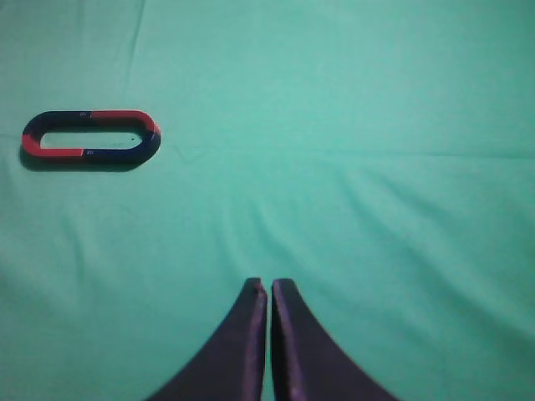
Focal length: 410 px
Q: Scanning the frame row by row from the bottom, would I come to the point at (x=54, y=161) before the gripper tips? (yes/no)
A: no
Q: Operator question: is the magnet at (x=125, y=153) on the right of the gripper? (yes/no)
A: no
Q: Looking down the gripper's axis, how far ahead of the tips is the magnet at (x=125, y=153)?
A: 35.4 cm
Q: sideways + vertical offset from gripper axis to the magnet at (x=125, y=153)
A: left by 15.5 cm and down by 9.0 cm
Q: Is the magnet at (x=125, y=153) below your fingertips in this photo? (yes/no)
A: no
